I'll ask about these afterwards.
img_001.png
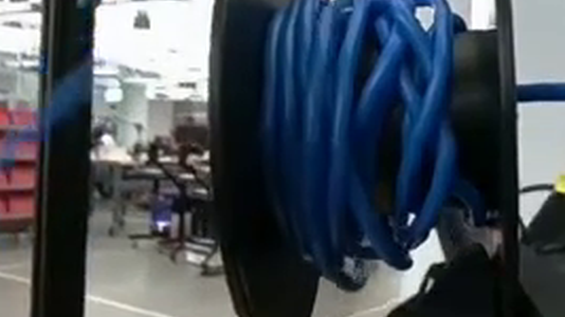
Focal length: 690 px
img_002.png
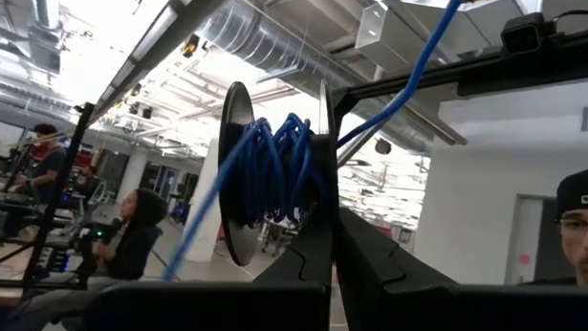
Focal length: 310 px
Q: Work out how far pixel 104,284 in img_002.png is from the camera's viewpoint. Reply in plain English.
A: The camera is 1.866 metres from pixel 104,284 in img_002.png.
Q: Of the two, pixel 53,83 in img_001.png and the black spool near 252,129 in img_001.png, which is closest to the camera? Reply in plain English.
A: The black spool near 252,129 in img_001.png is closer.
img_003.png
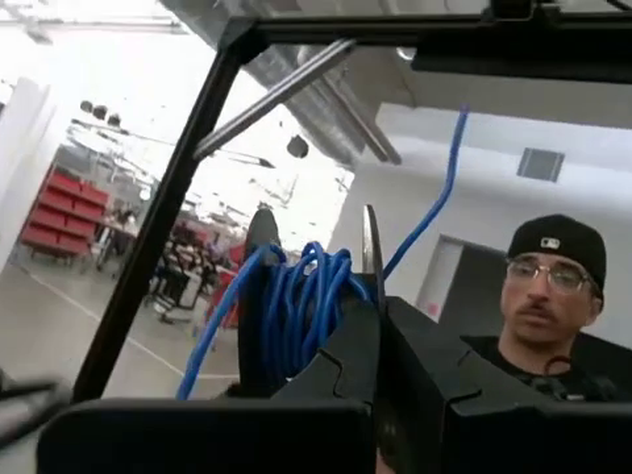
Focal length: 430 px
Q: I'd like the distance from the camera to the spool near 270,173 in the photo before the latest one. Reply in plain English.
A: 0.113 metres, roughly.
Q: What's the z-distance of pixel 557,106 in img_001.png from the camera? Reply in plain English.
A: Looks like 3.238 metres.
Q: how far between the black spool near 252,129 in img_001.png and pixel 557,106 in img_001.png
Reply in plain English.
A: 3.432 metres
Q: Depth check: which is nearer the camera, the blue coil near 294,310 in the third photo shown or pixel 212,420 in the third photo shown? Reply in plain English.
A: Pixel 212,420 in the third photo shown.
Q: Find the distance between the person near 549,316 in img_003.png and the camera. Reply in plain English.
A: 0.660 metres.
